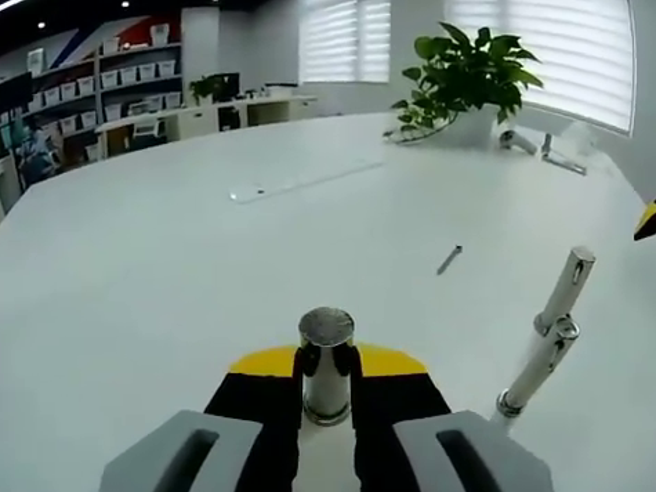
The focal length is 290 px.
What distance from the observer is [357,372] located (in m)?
0.096

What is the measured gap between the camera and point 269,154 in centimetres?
57.9

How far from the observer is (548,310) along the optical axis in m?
0.158

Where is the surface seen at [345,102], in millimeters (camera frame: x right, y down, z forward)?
(227, -1734, 3276)

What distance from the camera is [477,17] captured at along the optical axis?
1.703 metres

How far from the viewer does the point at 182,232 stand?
28.9 centimetres

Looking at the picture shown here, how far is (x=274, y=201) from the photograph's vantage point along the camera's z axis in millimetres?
364

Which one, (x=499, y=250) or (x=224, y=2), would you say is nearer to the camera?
(x=499, y=250)

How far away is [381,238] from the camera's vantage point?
11.26 inches

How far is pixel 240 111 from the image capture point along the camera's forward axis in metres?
3.681

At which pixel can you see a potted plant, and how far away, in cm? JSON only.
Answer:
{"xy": [468, 82], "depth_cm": 62.3}

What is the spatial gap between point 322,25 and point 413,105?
3.512 metres

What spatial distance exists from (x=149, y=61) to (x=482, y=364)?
532.0cm

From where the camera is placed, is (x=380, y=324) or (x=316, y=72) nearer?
(x=380, y=324)

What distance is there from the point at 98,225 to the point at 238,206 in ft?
0.647

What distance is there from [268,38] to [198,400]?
540.9cm

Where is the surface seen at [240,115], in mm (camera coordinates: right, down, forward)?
(-1225, -1815, 3703)

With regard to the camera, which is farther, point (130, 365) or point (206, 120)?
point (206, 120)
